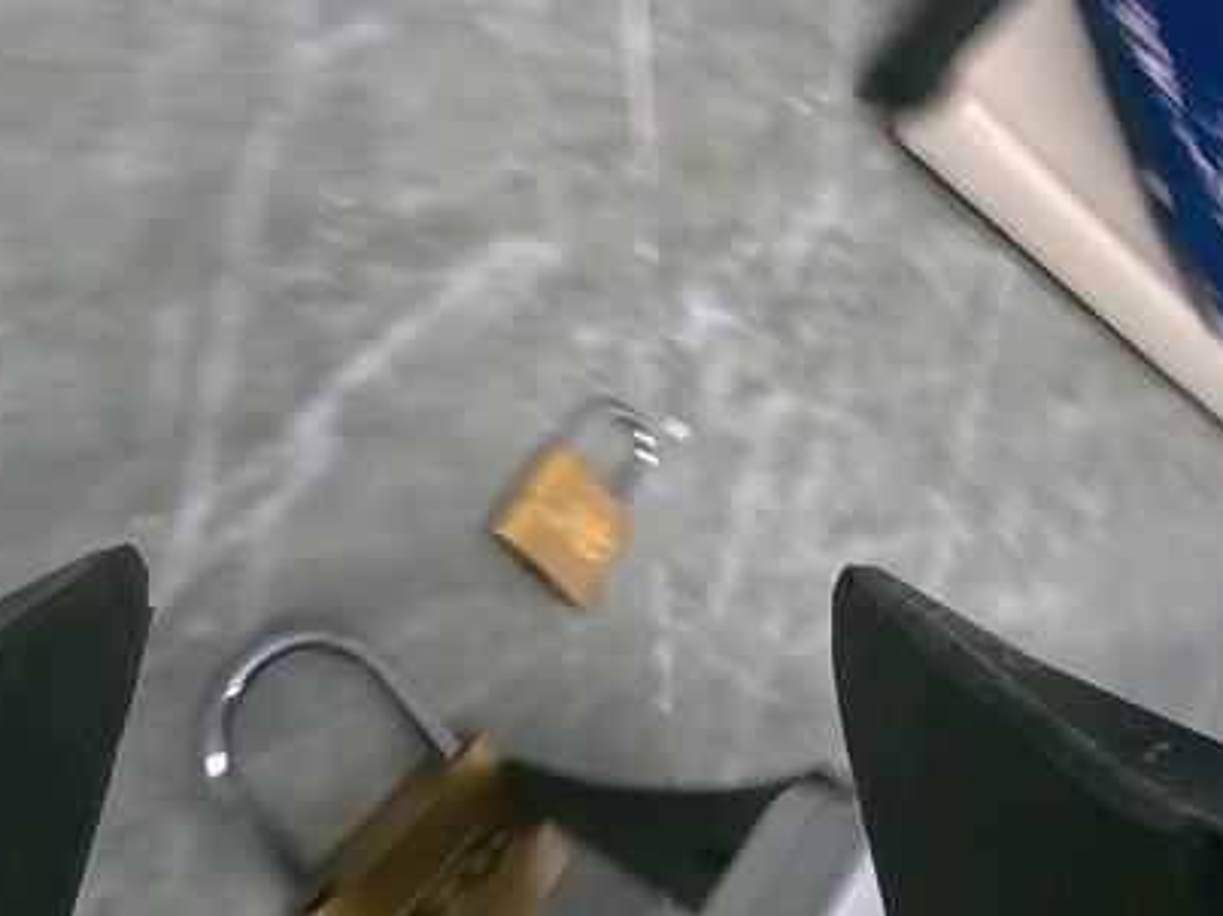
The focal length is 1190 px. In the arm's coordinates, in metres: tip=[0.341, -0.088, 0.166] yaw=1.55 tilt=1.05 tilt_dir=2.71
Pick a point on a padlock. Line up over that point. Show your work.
Padlock: at (432, 890)
Going straight down, the gripper lands at: (137, 535)
Error right in the image: about 0.069 m
Error up in the image: about -0.090 m
Image right, in the arm's axes = (cos(yaw), sin(yaw)) = (cos(1.55), sin(1.55)) = (0.021, 1.000)
Image up, in the arm's axes = (-sin(yaw), cos(yaw)) = (-1.000, 0.021)
Move = error right * image right + error up * image up = 0.069 * (0.021, 1.000) + (-0.090) * (-1.000, 0.021) = (0.091, 0.067) m
Goal = tip + move = (0.341, -0.088) + (0.091, 0.067) = (0.432, -0.021) m
Distance to move = sqrt(0.091^2 + 0.067^2) = 0.113 m
Already lined up (within 0.02 m)? 0.113 >= 0.02, so no
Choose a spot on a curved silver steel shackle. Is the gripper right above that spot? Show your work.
Curved silver steel shackle: at (229, 687)
Going straight down, the gripper lands at: (137, 535)
Error right in the image: about 0.024 m
Error up in the image: about -0.038 m
Image right, in the arm's axes = (cos(yaw), sin(yaw)) = (cos(1.55), sin(1.55)) = (0.021, 1.000)
Image up, in the arm's axes = (-sin(yaw), cos(yaw)) = (-1.000, 0.021)
Move = error right * image right + error up * image up = 0.024 * (0.021, 1.000) + (-0.038) * (-1.000, 0.021) = (0.039, 0.023) m
Goal = tip + move = (0.341, -0.088) + (0.039, 0.023) = (0.380, -0.065) m
Distance to move = sqrt(0.039^2 + 0.023^2) = 0.045 m
Lined up (within 0.02 m)? 0.045 >= 0.02, so no
